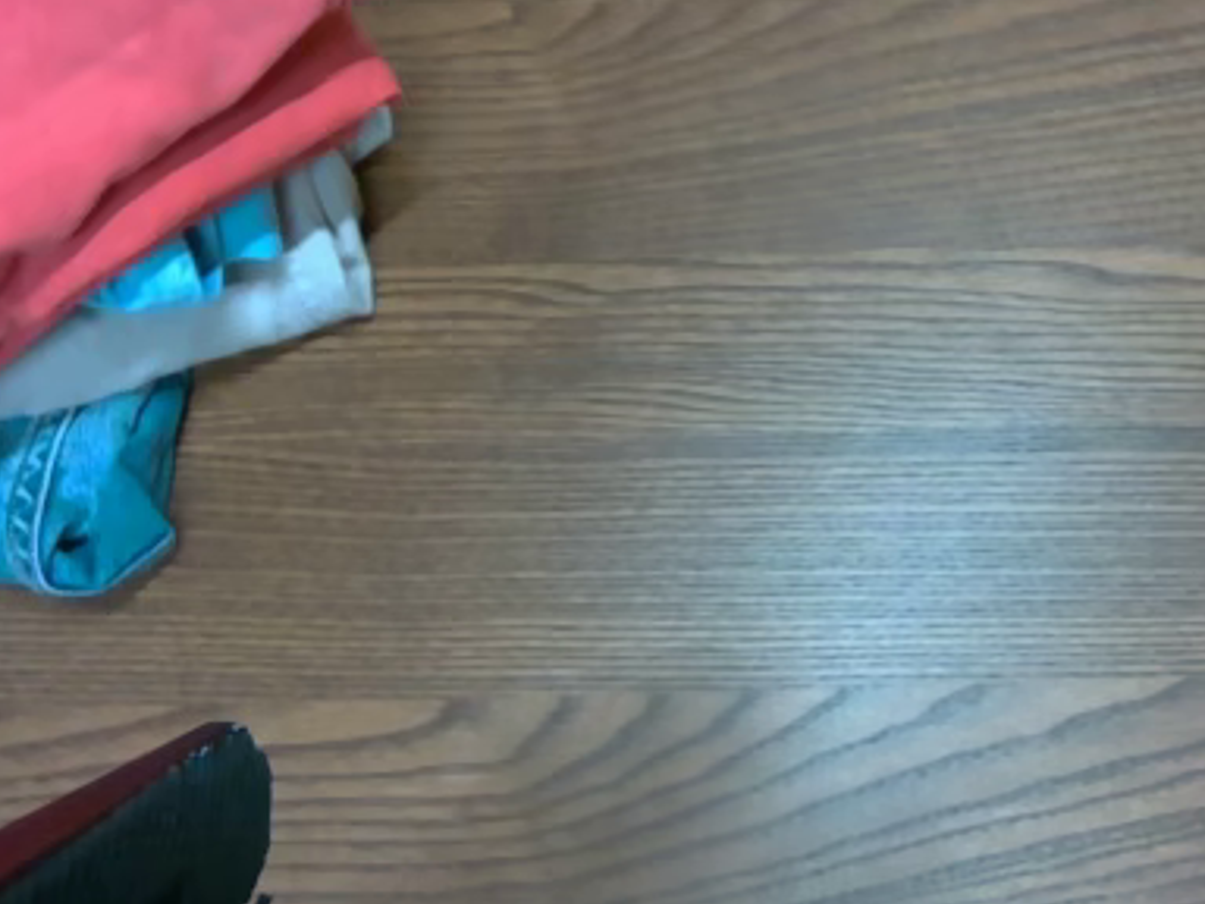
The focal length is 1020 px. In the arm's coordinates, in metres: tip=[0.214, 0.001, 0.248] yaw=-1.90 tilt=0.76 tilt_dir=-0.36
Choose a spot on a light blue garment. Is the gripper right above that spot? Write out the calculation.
Light blue garment: at (17, 500)
Spot straight below the gripper: (731, 757)
Gap right in the image ≈ -0.229 m
Gap up in the image ≈ 0.076 m
Image right, in the arm's axes = (cos(yaw), sin(yaw)) = (cos(-1.90), sin(-1.90)) = (-0.323, -0.946)
Image up, in the arm's axes = (-sin(yaw), cos(yaw)) = (0.946, -0.323)
Move = gap right × image right + gap up × image up = -0.229 × (-0.323, -0.946) + 0.076 × (0.946, -0.323) = (0.146, 0.192) m
Target = tip + move = (0.214, 0.001) + (0.146, 0.192) = (0.360, 0.193) m
Length of the move = √(0.146² + 0.192²) = 0.241 m
Lined up (within 0.02 m)? 0.241 ≥ 0.02, so no
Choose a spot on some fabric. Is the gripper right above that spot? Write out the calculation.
Fabric: at (23, 10)
Spot straight below the gripper: (731, 757)
Gap right in the image ≈ -0.183 m
Gap up in the image ≈ 0.180 m
Image right, in the arm's axes = (cos(yaw), sin(yaw)) = (cos(-1.90), sin(-1.90)) = (-0.323, -0.946)
Image up, in the arm's axes = (-sin(yaw), cos(yaw)) = (0.946, -0.323)
Move = gap right × image right + gap up × image up = -0.183 × (-0.323, -0.946) + 0.180 × (0.946, -0.323) = (0.229, 0.115) m
Target = tip + move = (0.214, 0.001) + (0.229, 0.115) = (0.443, 0.116) m
Length of the move = √(0.229² + 0.115²) = 0.256 m
Lined up (within 0.02 m)? 0.256 ≥ 0.02, so no
